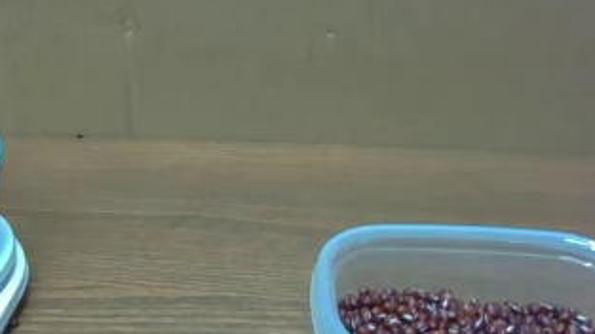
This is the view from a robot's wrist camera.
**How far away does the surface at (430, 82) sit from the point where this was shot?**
60.8 cm

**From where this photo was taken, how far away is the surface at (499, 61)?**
60.1 cm

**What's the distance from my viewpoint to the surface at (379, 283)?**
35.5 cm

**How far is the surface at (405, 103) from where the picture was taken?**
61.7 cm

